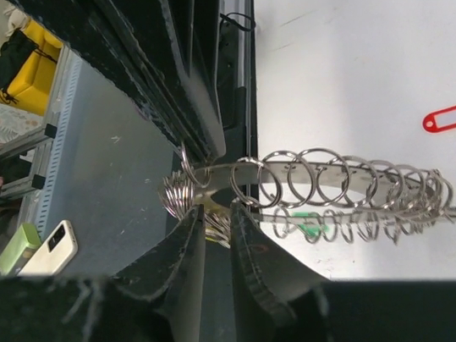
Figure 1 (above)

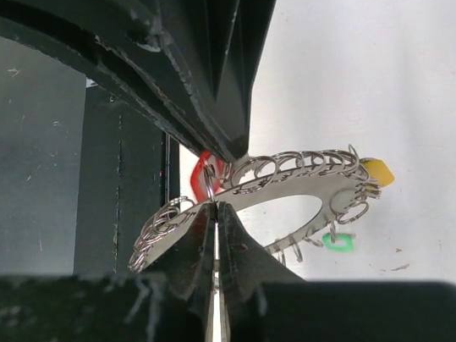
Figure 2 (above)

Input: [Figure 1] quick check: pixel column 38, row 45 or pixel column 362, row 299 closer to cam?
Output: Comparing pixel column 38, row 45 and pixel column 362, row 299, the smaller distance from the camera belongs to pixel column 362, row 299.
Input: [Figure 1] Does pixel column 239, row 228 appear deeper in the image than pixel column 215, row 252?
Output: No.
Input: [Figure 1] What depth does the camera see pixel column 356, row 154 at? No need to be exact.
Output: Pixel column 356, row 154 is at a depth of 40 cm.
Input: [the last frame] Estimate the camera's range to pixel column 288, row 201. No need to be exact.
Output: The z-distance from the camera to pixel column 288, row 201 is 40 cm.
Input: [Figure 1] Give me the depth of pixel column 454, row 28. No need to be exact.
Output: In camera coordinates, pixel column 454, row 28 has a depth of 39 cm.
